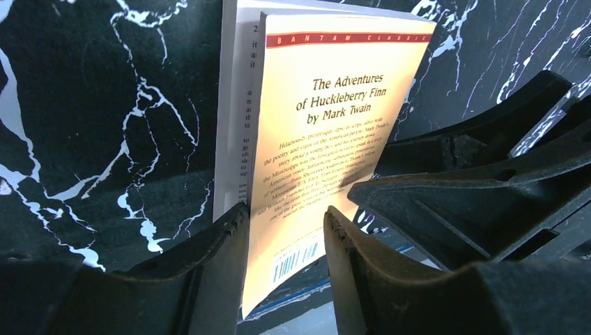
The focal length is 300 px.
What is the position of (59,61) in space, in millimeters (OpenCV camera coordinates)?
(-82, -39, 106)

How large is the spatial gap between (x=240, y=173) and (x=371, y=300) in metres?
0.12

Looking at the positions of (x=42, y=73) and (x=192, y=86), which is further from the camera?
(x=192, y=86)

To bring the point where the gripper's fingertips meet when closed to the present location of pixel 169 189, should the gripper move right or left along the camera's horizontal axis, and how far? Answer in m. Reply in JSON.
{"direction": "left", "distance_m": 0.063}

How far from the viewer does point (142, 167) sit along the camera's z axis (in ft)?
0.48

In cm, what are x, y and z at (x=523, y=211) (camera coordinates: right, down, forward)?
(11.3, 2.0, 14.5)

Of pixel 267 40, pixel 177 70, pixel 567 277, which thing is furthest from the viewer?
pixel 177 70

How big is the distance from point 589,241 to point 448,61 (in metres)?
0.13

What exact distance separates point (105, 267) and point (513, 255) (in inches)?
8.97

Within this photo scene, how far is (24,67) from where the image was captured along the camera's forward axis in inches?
4.04

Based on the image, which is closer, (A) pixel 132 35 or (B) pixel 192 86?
(A) pixel 132 35

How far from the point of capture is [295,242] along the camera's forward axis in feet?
0.62

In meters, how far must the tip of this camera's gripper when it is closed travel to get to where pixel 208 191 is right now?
0.05

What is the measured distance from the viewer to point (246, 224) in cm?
13.5

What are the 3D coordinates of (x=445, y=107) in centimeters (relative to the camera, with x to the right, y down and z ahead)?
(12.2, -5.0, 23.4)

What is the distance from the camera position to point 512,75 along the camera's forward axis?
0.823 ft

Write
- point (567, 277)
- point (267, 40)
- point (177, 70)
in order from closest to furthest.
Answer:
point (567, 277), point (267, 40), point (177, 70)

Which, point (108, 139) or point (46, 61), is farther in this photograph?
point (108, 139)

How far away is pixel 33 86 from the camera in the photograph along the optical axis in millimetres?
107

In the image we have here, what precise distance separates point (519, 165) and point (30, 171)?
8.38 inches

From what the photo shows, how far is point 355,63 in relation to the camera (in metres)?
0.13

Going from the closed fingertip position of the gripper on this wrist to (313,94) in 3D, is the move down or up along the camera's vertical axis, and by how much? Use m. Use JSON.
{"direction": "up", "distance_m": 0.050}

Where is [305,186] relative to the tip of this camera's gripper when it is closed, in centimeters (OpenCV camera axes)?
(1.1, -0.9, 1.5)

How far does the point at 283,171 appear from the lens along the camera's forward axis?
5.67 inches

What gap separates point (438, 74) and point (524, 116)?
2.36 inches

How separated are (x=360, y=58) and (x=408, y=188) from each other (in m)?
0.07

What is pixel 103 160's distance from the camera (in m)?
0.14
